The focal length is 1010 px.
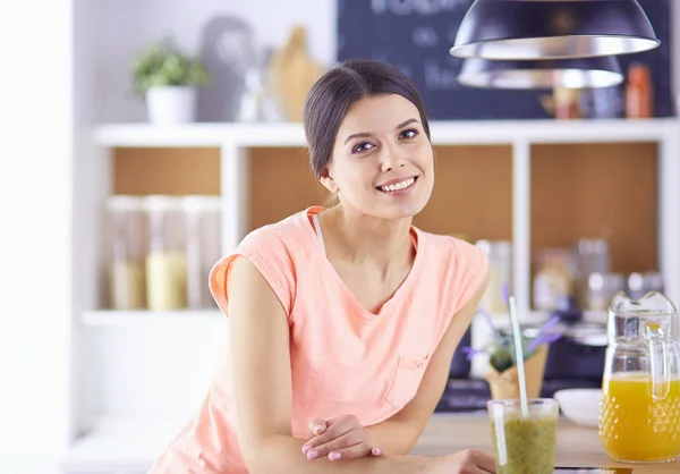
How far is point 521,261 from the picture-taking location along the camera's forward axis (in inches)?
147

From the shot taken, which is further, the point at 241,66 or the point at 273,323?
the point at 241,66

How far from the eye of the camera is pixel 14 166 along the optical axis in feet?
12.5

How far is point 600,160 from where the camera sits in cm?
404

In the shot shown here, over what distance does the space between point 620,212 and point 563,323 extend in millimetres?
640

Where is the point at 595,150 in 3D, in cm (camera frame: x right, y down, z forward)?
(103, -35, 404)

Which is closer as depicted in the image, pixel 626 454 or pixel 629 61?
pixel 626 454

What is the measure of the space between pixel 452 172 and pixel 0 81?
1.79 meters

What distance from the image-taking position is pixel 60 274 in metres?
3.76

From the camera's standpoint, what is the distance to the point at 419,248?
6.04ft

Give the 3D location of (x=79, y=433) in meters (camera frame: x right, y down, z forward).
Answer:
(-0.99, 0.75, 3.84)

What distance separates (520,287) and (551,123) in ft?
2.02

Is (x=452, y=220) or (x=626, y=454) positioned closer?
(x=626, y=454)

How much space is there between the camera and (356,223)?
1782 millimetres

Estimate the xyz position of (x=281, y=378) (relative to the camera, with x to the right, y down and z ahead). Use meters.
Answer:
(-0.09, 0.22, 1.59)

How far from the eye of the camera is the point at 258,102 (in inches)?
154

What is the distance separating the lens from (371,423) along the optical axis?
69.5 inches

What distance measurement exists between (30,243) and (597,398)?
2.54 metres

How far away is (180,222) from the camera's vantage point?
392 centimetres

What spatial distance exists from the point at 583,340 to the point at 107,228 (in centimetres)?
198

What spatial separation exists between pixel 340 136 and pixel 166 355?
249cm
